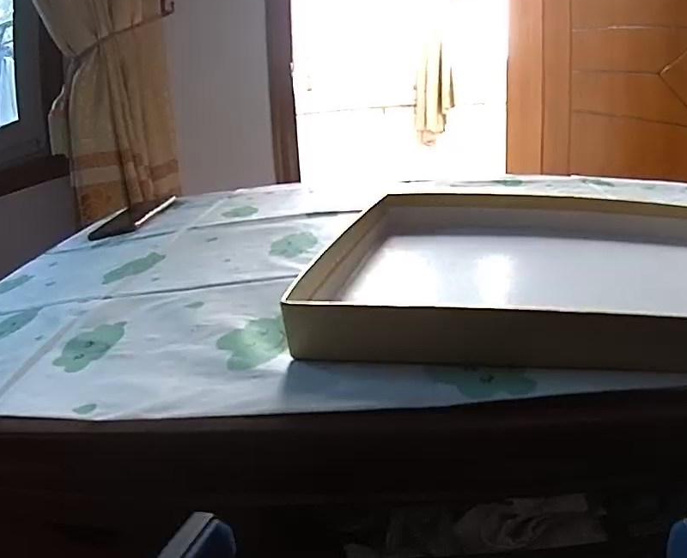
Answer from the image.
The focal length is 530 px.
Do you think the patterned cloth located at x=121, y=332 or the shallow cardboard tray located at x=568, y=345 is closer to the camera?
The shallow cardboard tray
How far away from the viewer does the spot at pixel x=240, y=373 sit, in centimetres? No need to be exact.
22 cm
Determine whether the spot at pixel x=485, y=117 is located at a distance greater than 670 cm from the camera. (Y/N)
N
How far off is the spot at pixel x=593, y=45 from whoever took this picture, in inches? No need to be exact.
44 in
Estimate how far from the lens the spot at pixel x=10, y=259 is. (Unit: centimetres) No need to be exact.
105 cm
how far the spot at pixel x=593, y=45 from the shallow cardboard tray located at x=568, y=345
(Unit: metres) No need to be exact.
1.23 m
